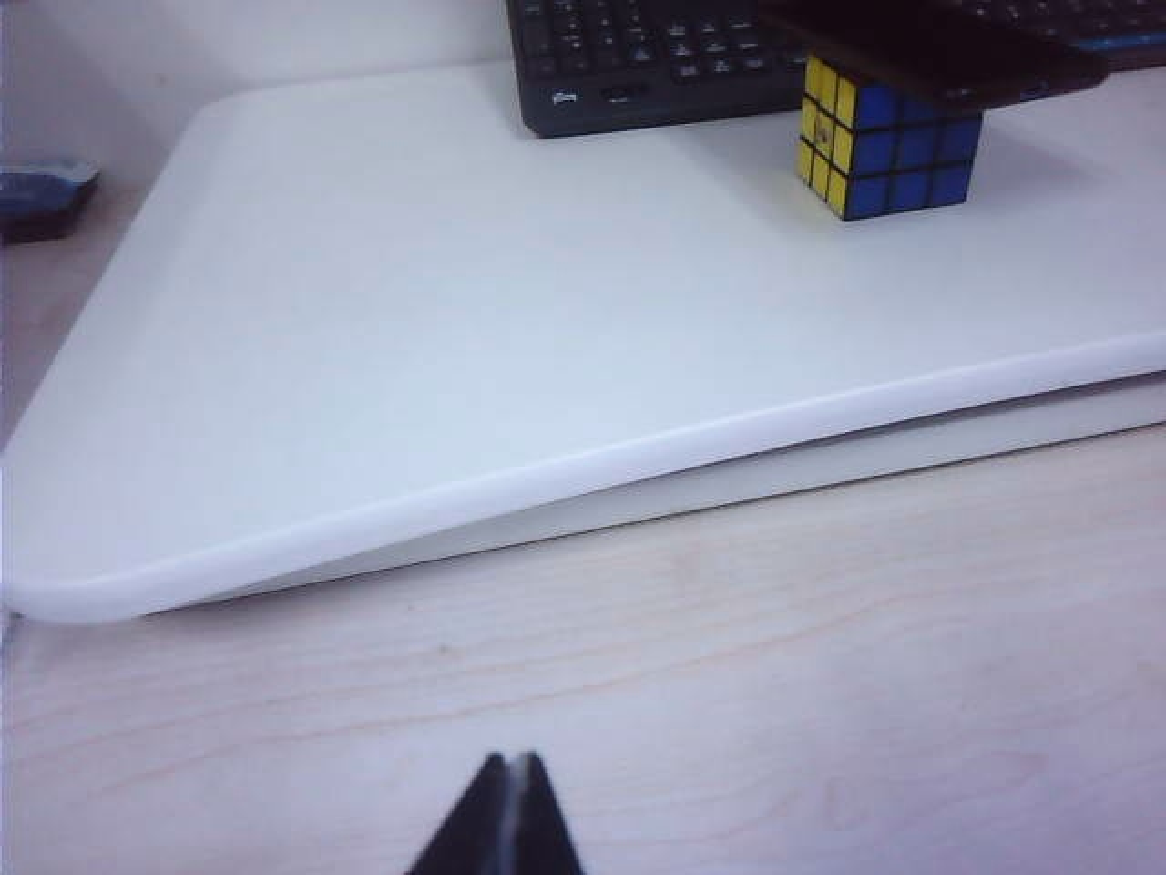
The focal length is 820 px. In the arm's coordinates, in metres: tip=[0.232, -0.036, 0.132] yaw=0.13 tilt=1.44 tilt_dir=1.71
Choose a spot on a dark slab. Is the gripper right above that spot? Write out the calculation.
Dark slab: at (948, 55)
Spot straight below the gripper: below the image
Gap right in the image ≈ 0.131 m
Gap up in the image ≈ 0.268 m
Image right, in the arm's axes = (cos(yaw), sin(yaw)) = (cos(0.13), sin(0.13)) = (0.992, 0.130)
Image up, in the arm's axes = (-sin(yaw), cos(yaw)) = (-0.130, 0.992)
Move = gap right × image right + gap up × image up = 0.131 × (0.992, 0.130) + 0.268 × (-0.130, 0.992) = (0.095, 0.283) m
New position = tip + move = (0.232, -0.036) + (0.095, 0.283) = (0.327, 0.247) m
Distance to move = √(0.095² + 0.283²) = 0.299 m
Lined up (within 0.02 m)? 0.299 ≥ 0.02, so no
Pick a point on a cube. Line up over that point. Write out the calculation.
Cube: at (888, 150)
Spot straight below the gripper: below the image
Gap right in the image ≈ 0.120 m
Gap up in the image ≈ 0.285 m
Image right, in the arm's axes = (cos(yaw), sin(yaw)) = (cos(0.13), sin(0.13)) = (0.992, 0.130)
Image up, in the arm's axes = (-sin(yaw), cos(yaw)) = (-0.130, 0.992)
Move = gap right × image right + gap up × image up = 0.120 × (0.992, 0.130) + 0.285 × (-0.130, 0.992) = (0.082, 0.298) m
New position = tip + move = (0.232, -0.036) + (0.082, 0.298) = (0.314, 0.262) m
Distance to move = √(0.082² + 0.298²) = 0.309 m
Lined up before moving (within 0.02 m)? 0.309 ≥ 0.02, so no
